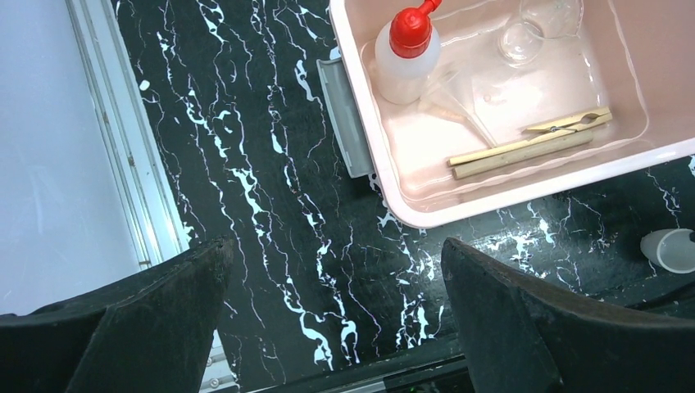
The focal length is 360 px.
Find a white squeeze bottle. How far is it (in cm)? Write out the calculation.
Pixel: (406, 48)
Edges: (375, 51), (439, 52)
Size in pixels = √((439 − 375)² + (52 − 51)²) = 64 px
Physical size ≈ 5.6 cm
Distance = focal length × physical size ÷ size in pixels = 360 × 5.6 ÷ 64 = 31.5 cm
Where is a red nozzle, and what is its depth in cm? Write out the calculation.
Pixel: (411, 24)
Edges: (393, 20), (431, 31)
Size in pixels = √((431 − 393)² + (31 − 20)²) = 40 px
Physical size ≈ 3.1 cm
Distance = focal length × physical size ÷ size in pixels = 360 × 3.1 ÷ 40 = 27.9 cm
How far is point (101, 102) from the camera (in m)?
0.493
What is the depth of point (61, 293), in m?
0.373
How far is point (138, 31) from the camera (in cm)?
44.9
